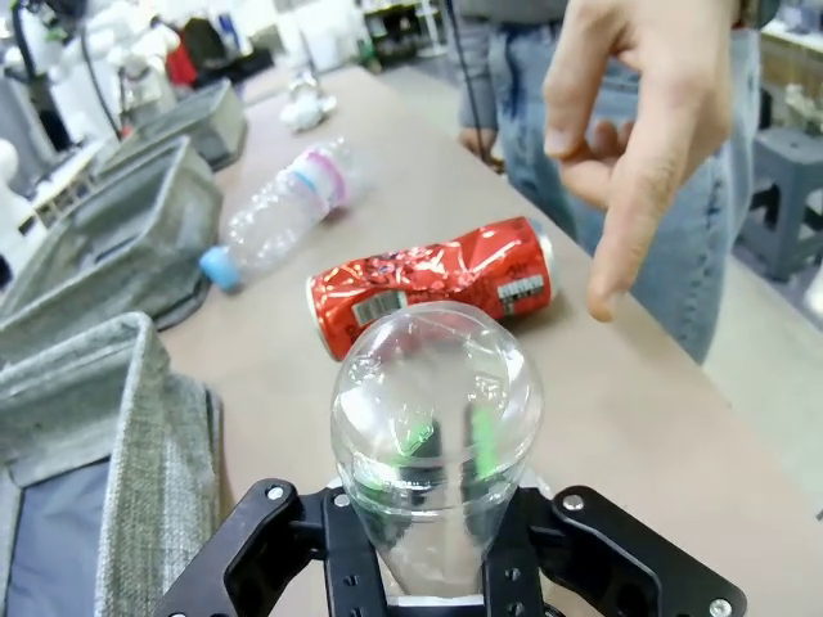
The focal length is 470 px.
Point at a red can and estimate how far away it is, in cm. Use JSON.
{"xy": [495, 269], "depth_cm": 22.7}
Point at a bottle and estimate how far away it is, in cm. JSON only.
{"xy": [322, 183], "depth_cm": 37.7}
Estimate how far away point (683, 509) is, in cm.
15.6
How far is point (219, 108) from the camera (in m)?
0.62
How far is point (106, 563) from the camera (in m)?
0.12
